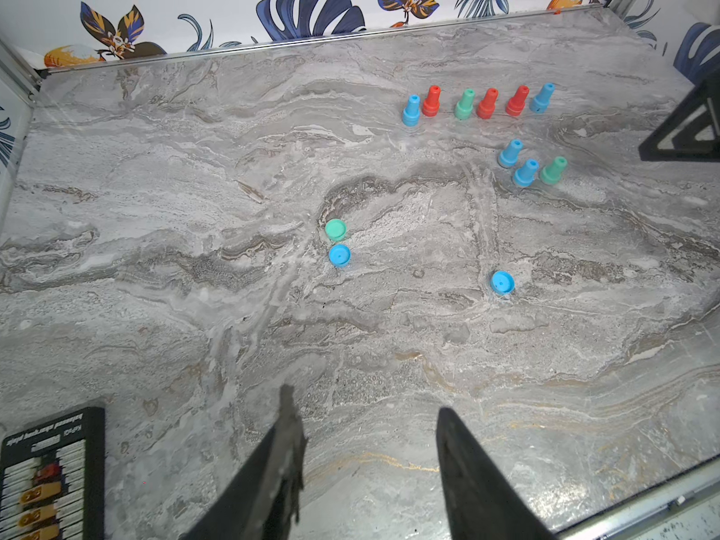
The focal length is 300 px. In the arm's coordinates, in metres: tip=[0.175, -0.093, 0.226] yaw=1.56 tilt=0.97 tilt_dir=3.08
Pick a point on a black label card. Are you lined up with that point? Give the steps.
Black label card: at (51, 472)
Going straight down, the gripper lands at: (353, 430)
Gap right in the image ≈ -0.246 m
Gap up in the image ≈ -0.029 m
Image right, in the arm's axes = (cos(yaw), sin(yaw)) = (cos(1.56), sin(1.56)) = (0.011, 1.000)
Image up, in the arm's axes = (-sin(yaw), cos(yaw)) = (-1.000, 0.011)
Move = gap right × image right + gap up × image up = -0.246 × (0.011, 1.000) + (-0.029) × (-1.000, 0.011) = (0.026, -0.246) m
Goal = tip + move = (0.175, -0.093) + (0.026, -0.246) = (0.201, -0.339) m
Length of the move = √(0.026² + (-0.246)²) = 0.247 m
Lined up (within 0.02 m)? 0.247 ≥ 0.02, so no
